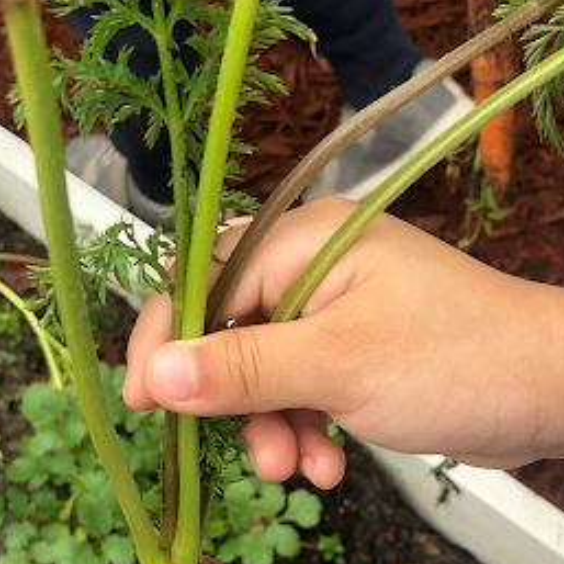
- What's the depth to the gray shoe at column 391, row 141? Use a full sentence.
- The gray shoe at column 391, row 141 sits 849 millimetres from the camera.
- What distance is the green carrot stem at column 181, row 207 from the camera at? Use a full sentence.
- The camera is separated from the green carrot stem at column 181, row 207 by 465 millimetres.
- Estimate the true distance between the green carrot stem at column 181, row 207 and the small plant at column 93, row 519. Use a full sentence.
- The Euclidean distance from the green carrot stem at column 181, row 207 to the small plant at column 93, row 519 measures 222 millimetres.
